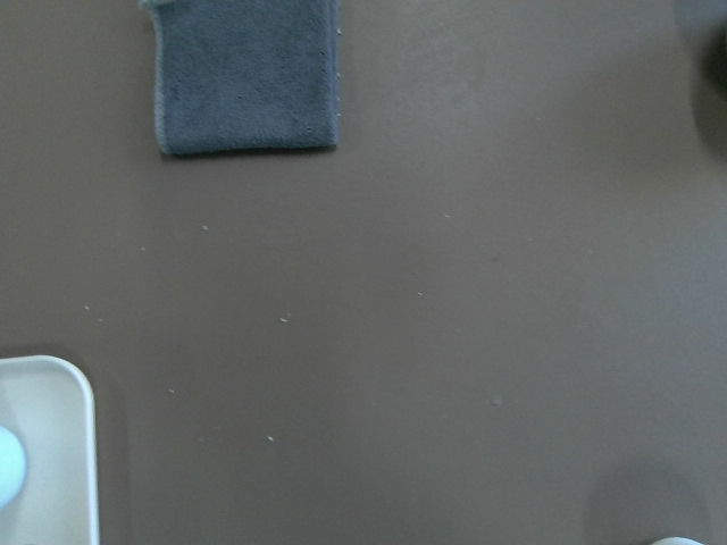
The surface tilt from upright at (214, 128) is 86°.
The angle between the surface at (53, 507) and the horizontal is 0°.
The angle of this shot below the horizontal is 83°.
